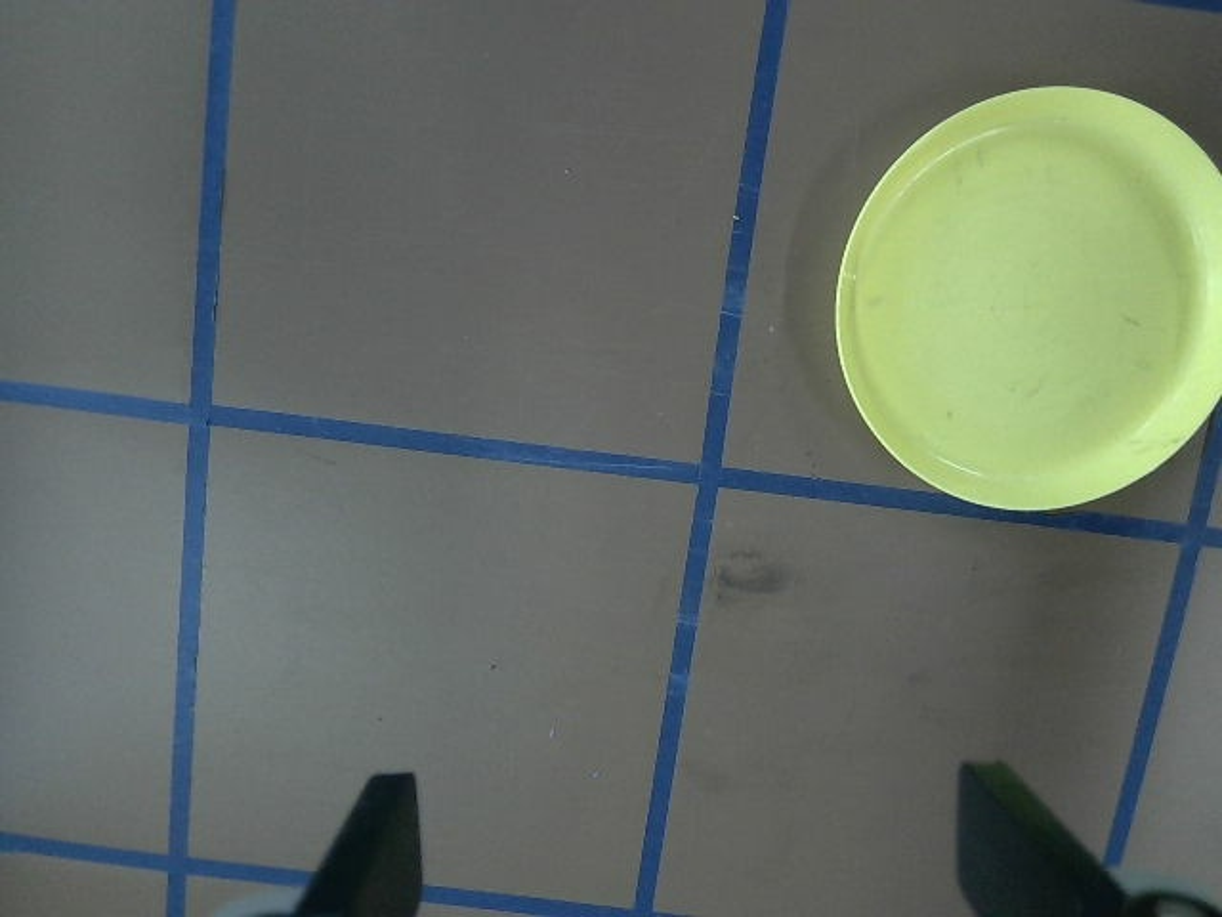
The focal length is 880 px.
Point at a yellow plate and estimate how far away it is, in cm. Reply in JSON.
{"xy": [1032, 295], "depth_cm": 40.4}
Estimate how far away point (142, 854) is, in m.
0.46
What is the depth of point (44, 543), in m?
0.43
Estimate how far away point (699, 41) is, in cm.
38.9
